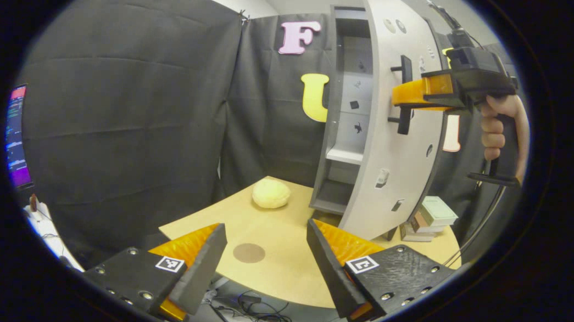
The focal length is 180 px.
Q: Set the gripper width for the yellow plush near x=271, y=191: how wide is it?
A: 7 in.
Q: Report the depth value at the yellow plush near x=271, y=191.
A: 30 in.
